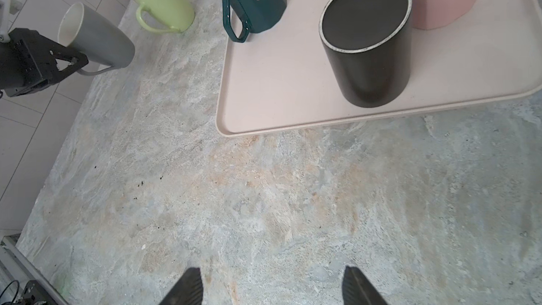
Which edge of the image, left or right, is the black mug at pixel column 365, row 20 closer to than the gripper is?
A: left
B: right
B
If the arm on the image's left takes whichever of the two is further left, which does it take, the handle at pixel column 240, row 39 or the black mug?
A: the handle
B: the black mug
A
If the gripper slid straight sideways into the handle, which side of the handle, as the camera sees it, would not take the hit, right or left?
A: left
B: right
A
